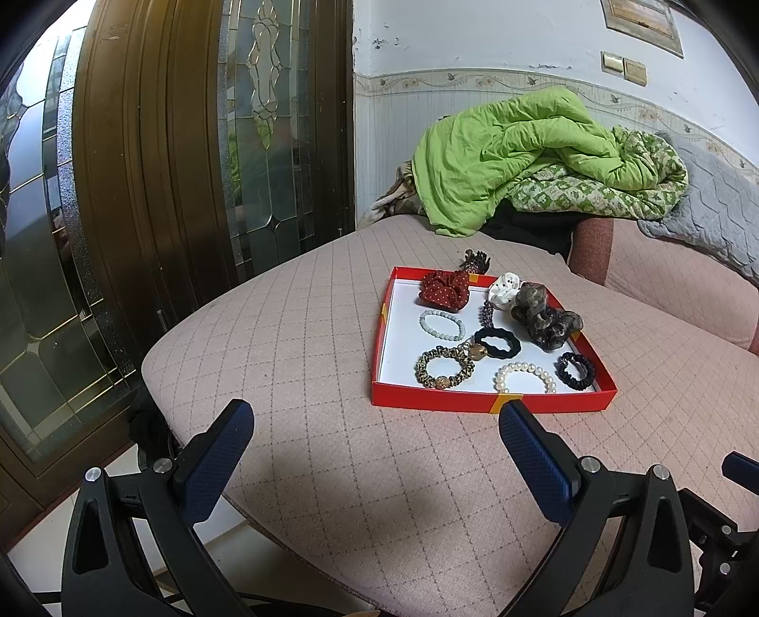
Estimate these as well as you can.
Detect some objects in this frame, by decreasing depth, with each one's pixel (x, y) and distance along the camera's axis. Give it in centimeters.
green quilt: [541, 151], 62.5 cm
white scrunchie: [501, 293], 40.6 cm
dark red scrunchie: [449, 291], 38.7 cm
black hair tie: [514, 344], 32.4 cm
black hair tie: [579, 360], 29.4 cm
pearl bracelet: [502, 374], 28.2 cm
red box: [383, 394], 25.3 cm

